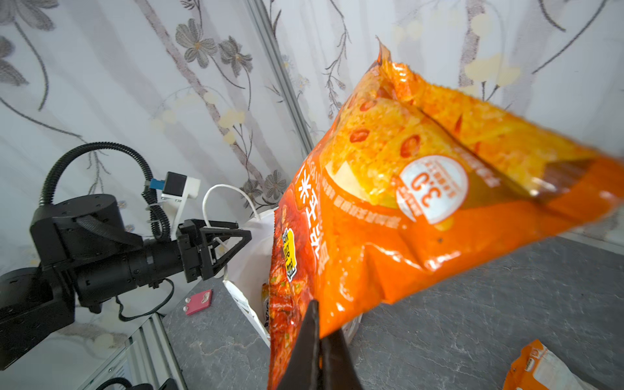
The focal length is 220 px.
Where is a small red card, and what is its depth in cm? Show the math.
Location: (198, 302)
Opposite edges: (183, 308), (211, 296)
Size in the image = √((211 - 183)² + (308 - 296)²) = 30 px
True size ≈ 9.0 cm
Distance = focal length × true size / size in the image = 220 × 9.0 / 30 = 66.0 cm
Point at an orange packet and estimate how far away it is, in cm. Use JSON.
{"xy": [412, 198], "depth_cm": 6.9}
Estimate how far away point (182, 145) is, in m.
0.613
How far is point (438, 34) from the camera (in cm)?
43.7
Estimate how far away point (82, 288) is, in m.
0.264
